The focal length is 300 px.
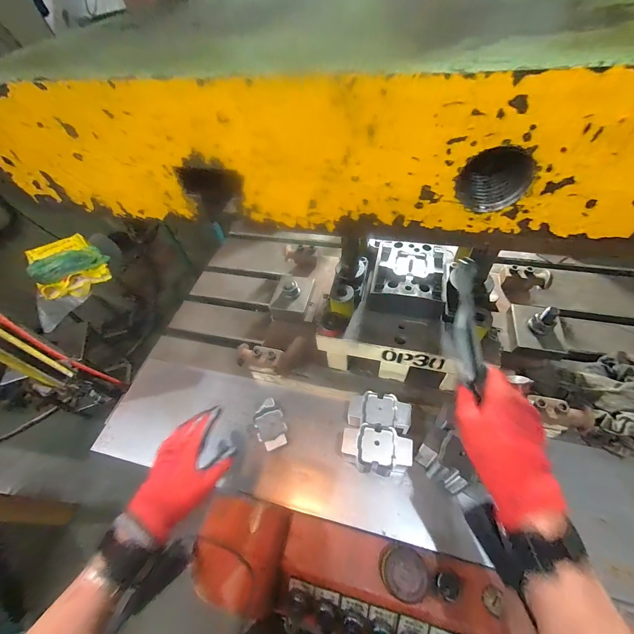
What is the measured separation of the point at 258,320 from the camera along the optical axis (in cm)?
68.6

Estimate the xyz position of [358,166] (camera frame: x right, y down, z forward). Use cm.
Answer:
(2.1, -7.4, 14.8)

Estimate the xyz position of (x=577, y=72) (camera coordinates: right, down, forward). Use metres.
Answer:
(0.090, -0.085, 0.103)

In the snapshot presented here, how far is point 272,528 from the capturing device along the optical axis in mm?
438

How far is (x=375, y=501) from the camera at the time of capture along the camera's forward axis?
0.47 m

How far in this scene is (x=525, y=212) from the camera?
0.477 feet

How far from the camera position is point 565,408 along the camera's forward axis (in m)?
0.47

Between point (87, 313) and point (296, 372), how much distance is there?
1.41 metres

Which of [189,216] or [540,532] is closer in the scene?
[189,216]

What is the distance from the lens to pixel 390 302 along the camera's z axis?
56.7 cm

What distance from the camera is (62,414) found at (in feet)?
5.38

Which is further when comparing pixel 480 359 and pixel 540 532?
pixel 480 359

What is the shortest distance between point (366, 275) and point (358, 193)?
0.43 meters

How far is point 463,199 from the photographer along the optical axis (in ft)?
0.49

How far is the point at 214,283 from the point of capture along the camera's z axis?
0.81 meters

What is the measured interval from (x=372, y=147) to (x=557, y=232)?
3.99 inches

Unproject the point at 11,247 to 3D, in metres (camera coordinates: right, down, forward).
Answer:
(-1.524, -0.349, 1.489)

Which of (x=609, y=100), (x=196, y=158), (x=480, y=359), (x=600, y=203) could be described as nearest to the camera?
(x=609, y=100)

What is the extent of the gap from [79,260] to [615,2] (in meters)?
1.82

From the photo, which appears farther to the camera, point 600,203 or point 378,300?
point 378,300

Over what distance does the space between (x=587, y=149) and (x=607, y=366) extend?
61.8cm

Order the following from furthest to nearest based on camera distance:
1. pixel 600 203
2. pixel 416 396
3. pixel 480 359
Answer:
pixel 416 396 → pixel 480 359 → pixel 600 203

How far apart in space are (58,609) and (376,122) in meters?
0.49
